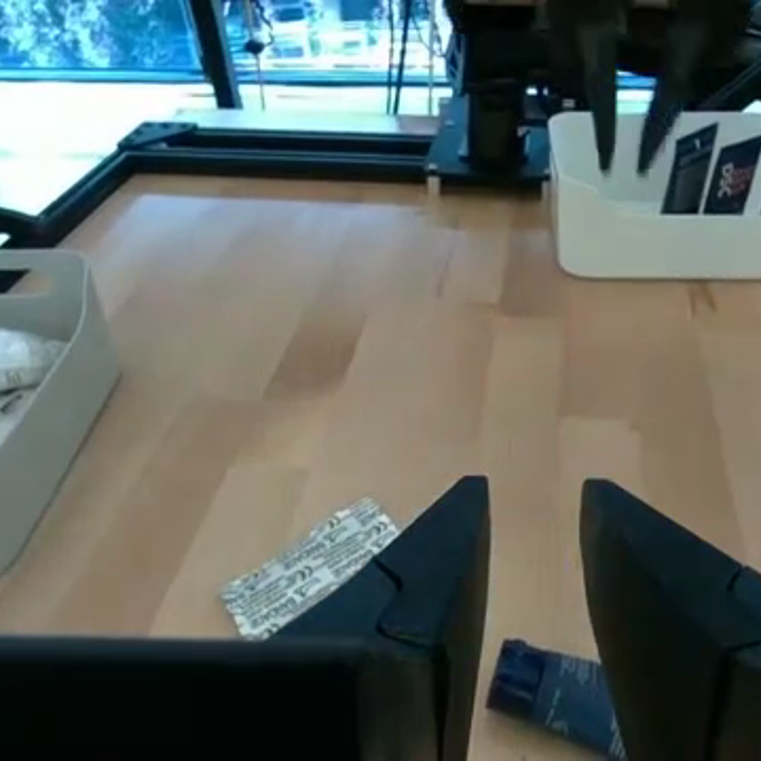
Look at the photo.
How much further along its pointing direction must the tool tip go to reach the level of the dark blue tube at (550, 690) (inches)? Round it. Say it as you would aloud.

Five inches.

To aim straight at the dark blue tube at (550, 690), how far up or down in the gripper's frame should the gripper travel (inches)? Round it. Say it as you would aloud.

Six inches down.

